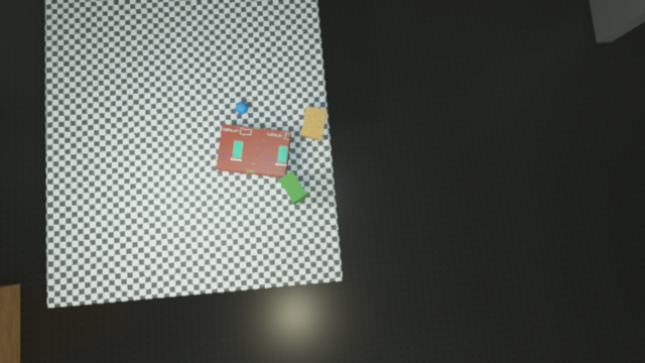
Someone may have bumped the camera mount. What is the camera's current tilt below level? roughly 83 deg
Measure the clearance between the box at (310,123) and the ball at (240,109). roughly 177 mm
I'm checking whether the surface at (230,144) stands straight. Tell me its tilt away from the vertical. roughly 90 deg
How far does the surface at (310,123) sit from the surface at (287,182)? roughly 224 mm
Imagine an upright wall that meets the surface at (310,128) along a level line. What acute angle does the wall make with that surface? roughly 90 deg
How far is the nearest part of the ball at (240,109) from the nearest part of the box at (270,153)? roughly 44 mm
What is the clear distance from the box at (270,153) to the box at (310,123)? roughly 30 mm
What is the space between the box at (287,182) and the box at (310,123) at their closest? roughly 126 mm
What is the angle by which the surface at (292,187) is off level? roughly 0 deg
